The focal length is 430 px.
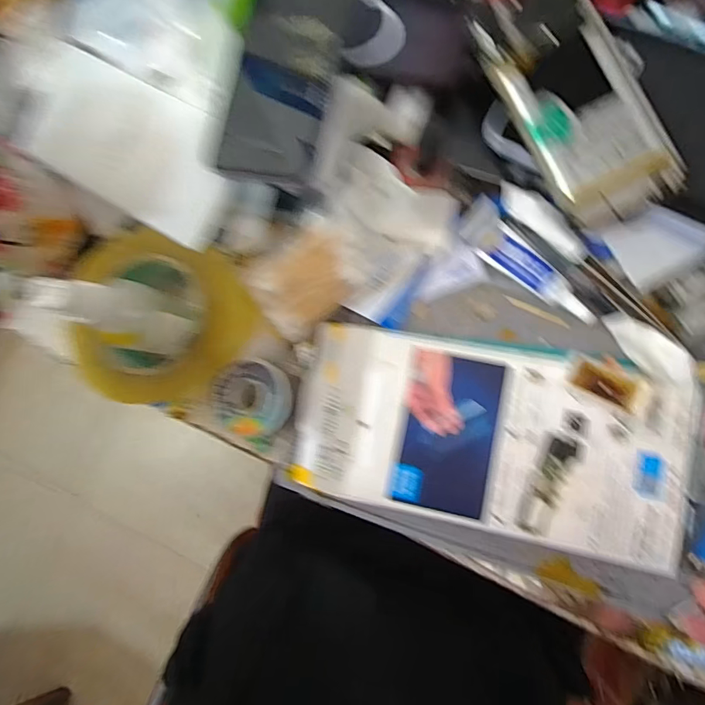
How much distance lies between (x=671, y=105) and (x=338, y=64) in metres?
0.209

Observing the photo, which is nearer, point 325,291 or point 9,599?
point 325,291

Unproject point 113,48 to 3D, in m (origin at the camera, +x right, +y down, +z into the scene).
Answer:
(-0.174, -0.222, 0.315)

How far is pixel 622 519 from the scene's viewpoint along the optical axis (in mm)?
268

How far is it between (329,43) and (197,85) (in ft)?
0.304

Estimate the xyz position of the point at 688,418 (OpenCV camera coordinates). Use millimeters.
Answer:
(210, 41, 269)

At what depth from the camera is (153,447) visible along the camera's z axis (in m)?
1.400

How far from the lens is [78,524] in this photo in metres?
1.324

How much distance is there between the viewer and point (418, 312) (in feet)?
1.017

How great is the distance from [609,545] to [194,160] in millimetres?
361

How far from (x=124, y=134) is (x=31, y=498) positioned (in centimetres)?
139.5

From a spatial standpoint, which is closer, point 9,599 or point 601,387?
point 601,387

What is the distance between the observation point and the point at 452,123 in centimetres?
33.3

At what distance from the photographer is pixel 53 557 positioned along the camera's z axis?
50.35 inches

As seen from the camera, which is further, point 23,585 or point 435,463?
point 23,585

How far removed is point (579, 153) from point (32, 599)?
1633mm

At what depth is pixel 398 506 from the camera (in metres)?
0.293

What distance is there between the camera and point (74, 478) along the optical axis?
52.19 inches

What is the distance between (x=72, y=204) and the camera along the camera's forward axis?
1.060ft

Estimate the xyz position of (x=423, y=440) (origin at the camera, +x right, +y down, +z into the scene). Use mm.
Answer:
(48, 59, 293)

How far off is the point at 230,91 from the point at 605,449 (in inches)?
13.37
